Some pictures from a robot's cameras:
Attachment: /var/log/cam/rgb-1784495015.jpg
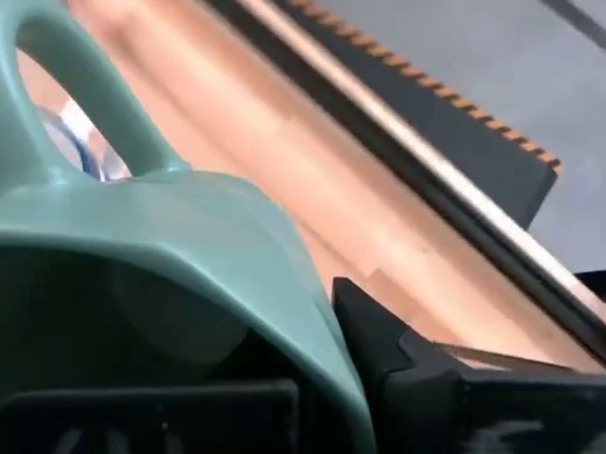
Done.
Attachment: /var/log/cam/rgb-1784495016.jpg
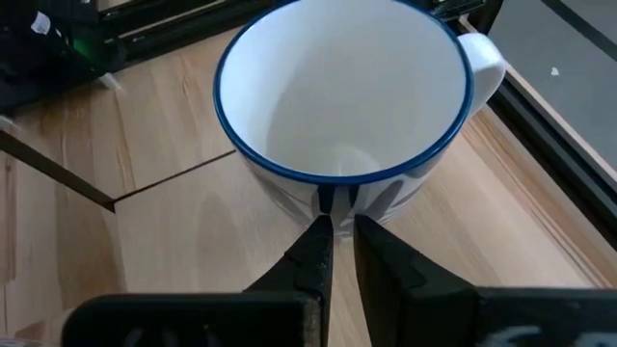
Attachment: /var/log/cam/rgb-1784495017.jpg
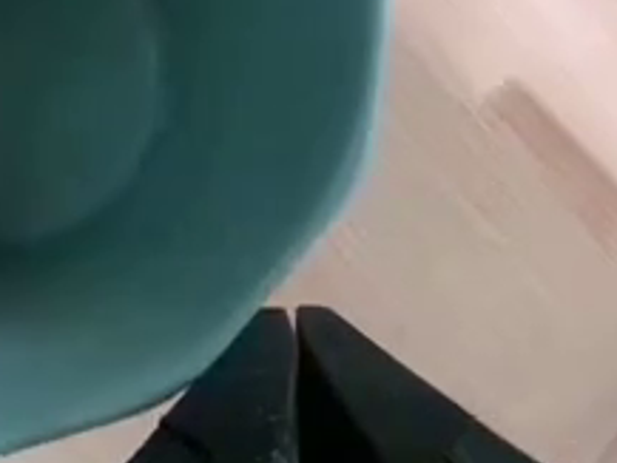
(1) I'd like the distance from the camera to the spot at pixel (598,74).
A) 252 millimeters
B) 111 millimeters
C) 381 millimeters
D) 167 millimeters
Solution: A
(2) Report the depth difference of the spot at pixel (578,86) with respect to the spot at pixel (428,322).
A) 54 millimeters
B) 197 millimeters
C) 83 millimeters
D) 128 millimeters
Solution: A
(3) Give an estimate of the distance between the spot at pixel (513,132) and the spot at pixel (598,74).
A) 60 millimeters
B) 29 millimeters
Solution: B
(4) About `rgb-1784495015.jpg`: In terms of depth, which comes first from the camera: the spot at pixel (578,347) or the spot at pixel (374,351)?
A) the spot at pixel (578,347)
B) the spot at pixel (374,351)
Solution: B
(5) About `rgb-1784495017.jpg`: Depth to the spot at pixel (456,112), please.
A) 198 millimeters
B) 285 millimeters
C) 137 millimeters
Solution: A
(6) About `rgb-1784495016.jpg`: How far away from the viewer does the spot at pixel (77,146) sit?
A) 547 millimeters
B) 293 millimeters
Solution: B
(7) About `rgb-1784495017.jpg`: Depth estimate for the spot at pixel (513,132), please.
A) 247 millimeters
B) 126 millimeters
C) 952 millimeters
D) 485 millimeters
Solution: A
